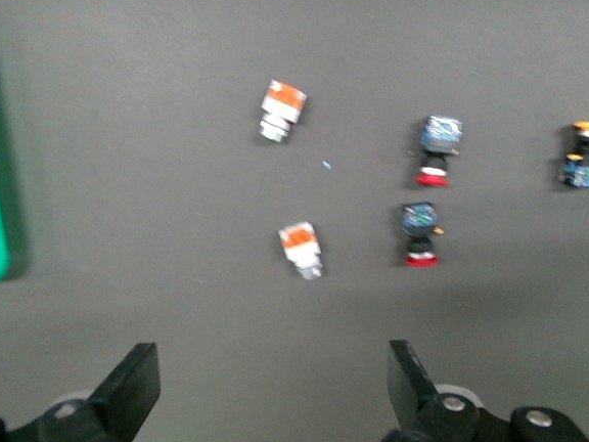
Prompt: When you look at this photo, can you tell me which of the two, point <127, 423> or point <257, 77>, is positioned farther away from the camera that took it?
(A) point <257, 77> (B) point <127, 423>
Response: A

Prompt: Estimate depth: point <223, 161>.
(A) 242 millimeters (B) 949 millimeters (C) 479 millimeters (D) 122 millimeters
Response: C

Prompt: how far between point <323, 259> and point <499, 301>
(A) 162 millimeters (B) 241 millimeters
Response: B

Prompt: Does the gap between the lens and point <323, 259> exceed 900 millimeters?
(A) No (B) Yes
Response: A

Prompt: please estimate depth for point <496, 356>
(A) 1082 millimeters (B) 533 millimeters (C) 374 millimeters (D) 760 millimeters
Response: B

